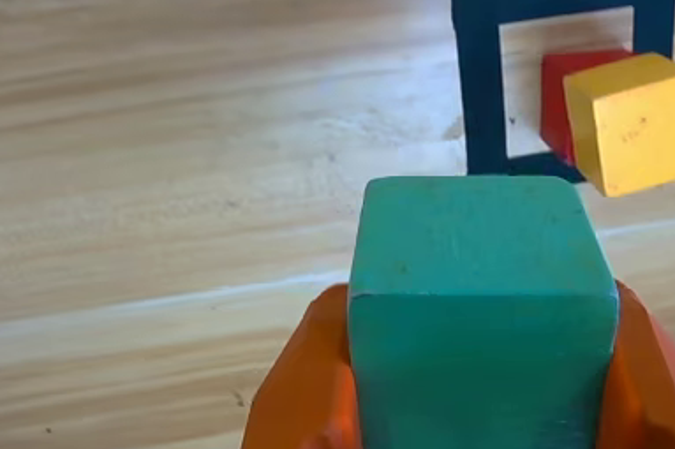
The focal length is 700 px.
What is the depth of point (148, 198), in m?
0.32
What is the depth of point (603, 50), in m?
0.32
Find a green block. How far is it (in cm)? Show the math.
Pixel: (483, 294)
Edge pixels: (349, 326), (615, 326)
Size in pixels = 615 - 349 = 266 px
Real size ~ 4.0 cm
Depth = focal length * real size / size in pixels = 700 * 4.0 / 266 = 10.5 cm
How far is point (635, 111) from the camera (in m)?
0.25
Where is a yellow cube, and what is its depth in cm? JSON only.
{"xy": [631, 106], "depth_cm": 25.0}
